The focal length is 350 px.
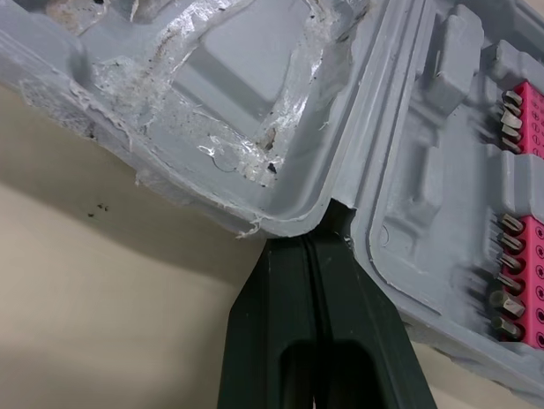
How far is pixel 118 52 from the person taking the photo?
9.3 centimetres

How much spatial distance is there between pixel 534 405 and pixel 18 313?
149 millimetres

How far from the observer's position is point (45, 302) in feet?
0.270

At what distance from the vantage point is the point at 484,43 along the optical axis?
19.1 centimetres

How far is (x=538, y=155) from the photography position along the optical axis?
0.460 feet

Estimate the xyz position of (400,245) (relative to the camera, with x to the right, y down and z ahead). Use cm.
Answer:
(4.1, 1.3, 11.0)

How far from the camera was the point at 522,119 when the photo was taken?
0.502ft

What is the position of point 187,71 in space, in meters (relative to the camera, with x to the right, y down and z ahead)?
(-0.025, -0.039, 0.102)

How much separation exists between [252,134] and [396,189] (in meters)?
0.051

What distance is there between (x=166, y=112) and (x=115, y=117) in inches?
1.35

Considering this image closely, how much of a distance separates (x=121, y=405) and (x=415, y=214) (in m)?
0.099

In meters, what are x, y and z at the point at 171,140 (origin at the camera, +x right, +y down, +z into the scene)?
(-0.027, -0.017, 0.094)

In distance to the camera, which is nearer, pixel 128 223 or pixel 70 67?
pixel 70 67

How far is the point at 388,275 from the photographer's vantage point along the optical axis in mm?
85

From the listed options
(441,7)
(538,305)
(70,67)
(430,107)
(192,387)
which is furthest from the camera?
(441,7)

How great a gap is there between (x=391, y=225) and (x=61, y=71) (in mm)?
95

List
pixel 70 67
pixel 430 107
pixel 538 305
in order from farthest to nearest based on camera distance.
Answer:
pixel 430 107, pixel 538 305, pixel 70 67

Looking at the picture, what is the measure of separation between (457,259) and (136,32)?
0.123 meters

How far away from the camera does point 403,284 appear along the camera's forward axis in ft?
0.287

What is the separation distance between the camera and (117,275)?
0.090 m

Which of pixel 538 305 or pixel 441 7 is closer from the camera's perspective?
pixel 538 305

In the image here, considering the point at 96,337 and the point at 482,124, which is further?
the point at 482,124

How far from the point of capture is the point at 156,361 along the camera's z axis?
0.086m
